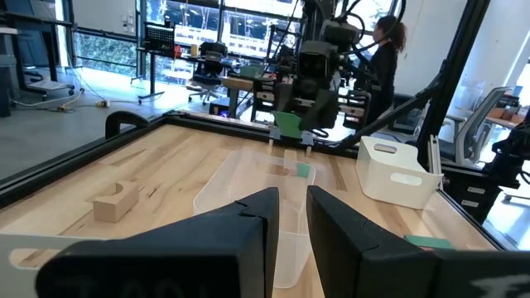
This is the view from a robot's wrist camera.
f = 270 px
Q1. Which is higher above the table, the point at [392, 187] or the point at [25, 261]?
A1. point at [392, 187]

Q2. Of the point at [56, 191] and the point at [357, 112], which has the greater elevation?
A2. point at [357, 112]

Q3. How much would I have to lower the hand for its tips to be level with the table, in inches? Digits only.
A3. 7.7

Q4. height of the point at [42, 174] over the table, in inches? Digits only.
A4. 0.7

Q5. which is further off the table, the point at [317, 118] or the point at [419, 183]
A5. point at [317, 118]

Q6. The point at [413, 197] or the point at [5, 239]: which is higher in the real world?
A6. point at [5, 239]

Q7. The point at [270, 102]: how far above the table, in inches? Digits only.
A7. 6.6

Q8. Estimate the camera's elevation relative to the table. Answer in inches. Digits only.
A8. 9.8

